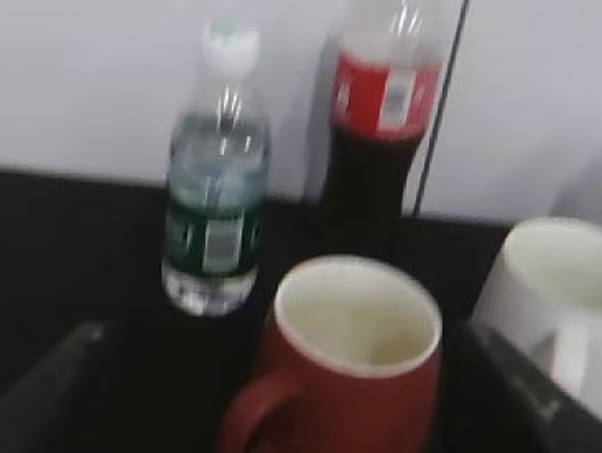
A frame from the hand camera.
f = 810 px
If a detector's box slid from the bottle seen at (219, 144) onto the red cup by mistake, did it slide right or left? right
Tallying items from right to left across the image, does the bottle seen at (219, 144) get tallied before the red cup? no
